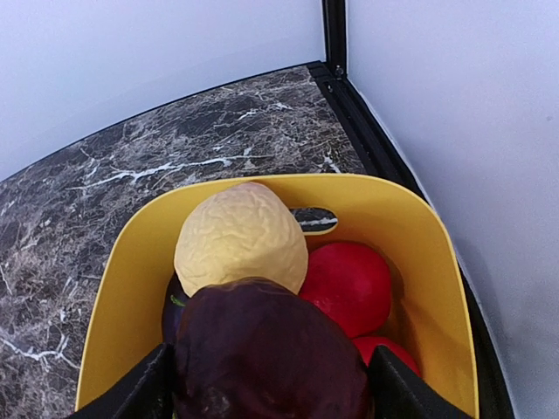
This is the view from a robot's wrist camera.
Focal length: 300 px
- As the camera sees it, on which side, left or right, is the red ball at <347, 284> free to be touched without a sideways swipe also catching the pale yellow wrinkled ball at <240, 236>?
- Right
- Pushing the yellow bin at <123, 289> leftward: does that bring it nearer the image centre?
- No
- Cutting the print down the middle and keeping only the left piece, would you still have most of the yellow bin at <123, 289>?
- Yes
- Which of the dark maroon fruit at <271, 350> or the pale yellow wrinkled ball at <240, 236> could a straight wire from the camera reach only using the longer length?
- The pale yellow wrinkled ball
